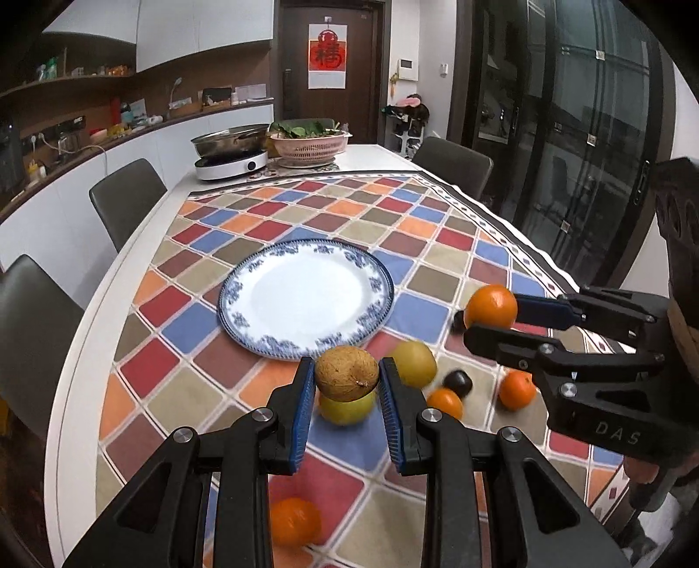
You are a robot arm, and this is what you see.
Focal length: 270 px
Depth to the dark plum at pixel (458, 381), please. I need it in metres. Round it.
Around 0.22 metres.

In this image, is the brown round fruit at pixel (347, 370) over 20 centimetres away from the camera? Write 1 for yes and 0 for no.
0

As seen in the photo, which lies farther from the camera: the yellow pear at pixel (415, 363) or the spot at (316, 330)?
The spot at (316, 330).

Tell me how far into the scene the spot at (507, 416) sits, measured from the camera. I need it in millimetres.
Around 211 millimetres.

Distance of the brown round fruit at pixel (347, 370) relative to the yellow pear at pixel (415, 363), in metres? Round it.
Around 0.13 metres.

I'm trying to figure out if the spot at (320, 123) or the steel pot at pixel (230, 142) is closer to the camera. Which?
The steel pot at pixel (230, 142).

